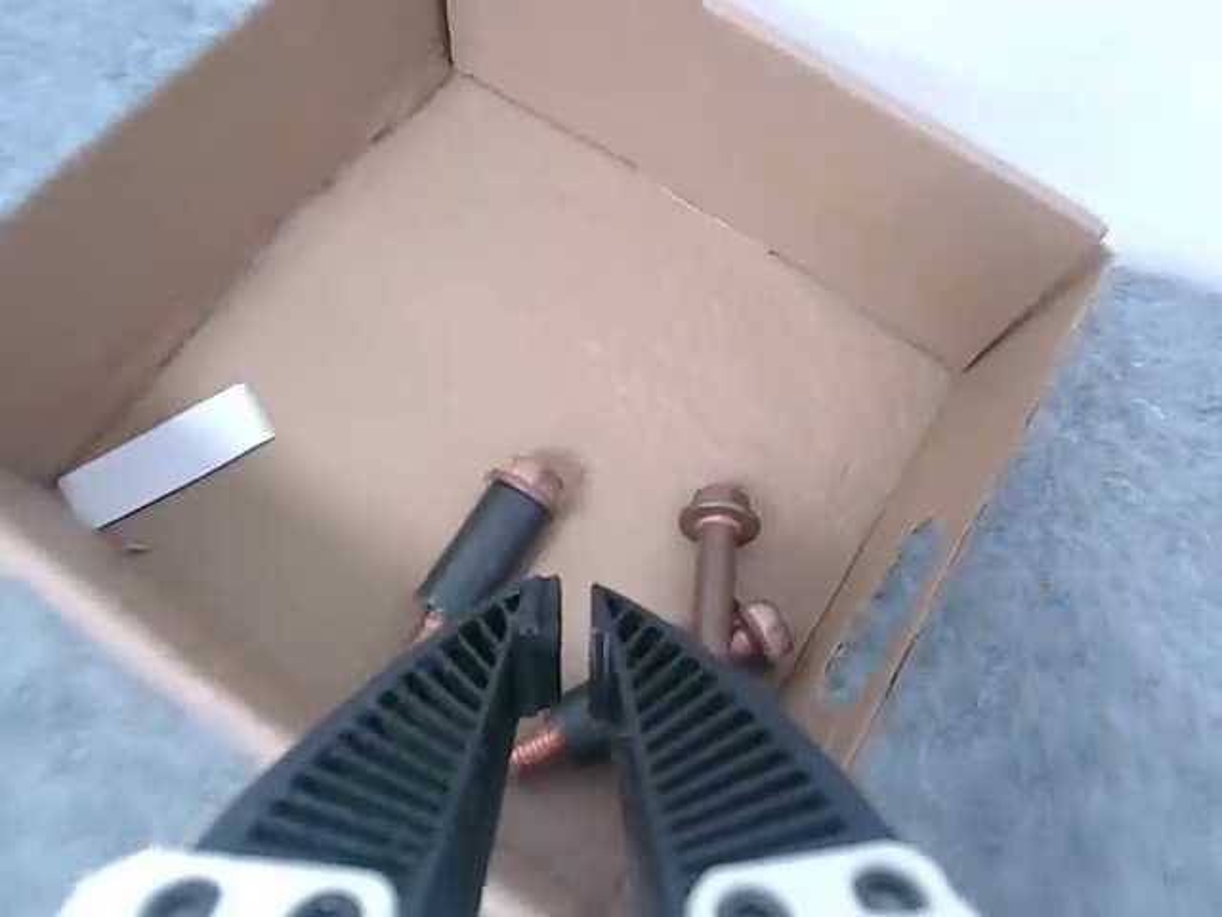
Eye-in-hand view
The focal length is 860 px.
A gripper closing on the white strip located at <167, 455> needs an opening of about 1.9 cm.
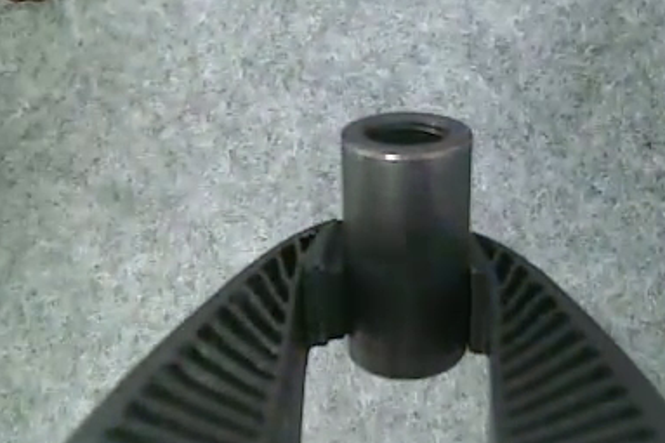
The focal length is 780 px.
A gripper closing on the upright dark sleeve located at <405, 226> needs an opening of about 1.9 cm.
